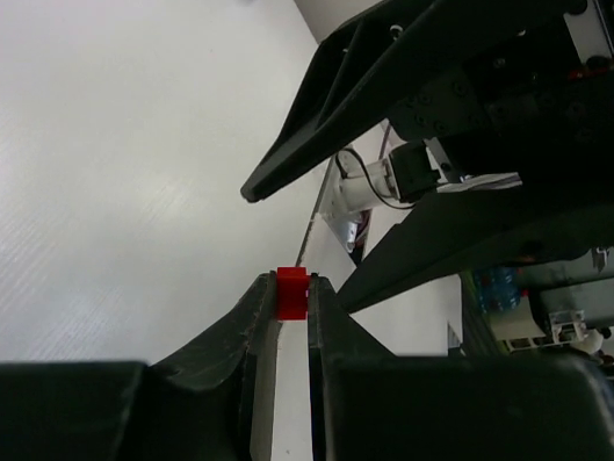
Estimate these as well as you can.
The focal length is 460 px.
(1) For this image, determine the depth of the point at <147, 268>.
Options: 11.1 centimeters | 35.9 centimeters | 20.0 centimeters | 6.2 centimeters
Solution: 35.9 centimeters
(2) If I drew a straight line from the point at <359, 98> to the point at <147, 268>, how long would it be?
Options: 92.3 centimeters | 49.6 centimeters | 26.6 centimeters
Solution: 26.6 centimeters
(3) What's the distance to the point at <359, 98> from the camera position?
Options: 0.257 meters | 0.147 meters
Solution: 0.147 meters
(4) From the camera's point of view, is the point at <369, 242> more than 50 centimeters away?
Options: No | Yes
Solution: Yes
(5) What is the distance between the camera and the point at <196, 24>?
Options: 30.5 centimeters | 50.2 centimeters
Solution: 50.2 centimeters
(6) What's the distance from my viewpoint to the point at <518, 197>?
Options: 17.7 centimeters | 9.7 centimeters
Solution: 17.7 centimeters
